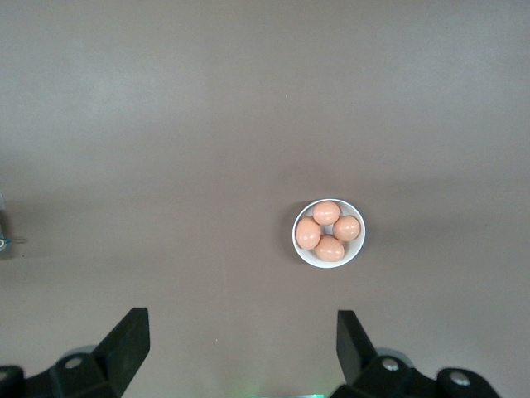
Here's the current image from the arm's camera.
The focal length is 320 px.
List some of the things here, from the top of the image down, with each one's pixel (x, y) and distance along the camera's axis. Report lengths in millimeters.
brown egg: [327, 212]; 505 mm
brown egg: [346, 228]; 512 mm
brown egg: [308, 233]; 516 mm
white bowl: [353, 248]; 528 mm
brown egg: [329, 249]; 519 mm

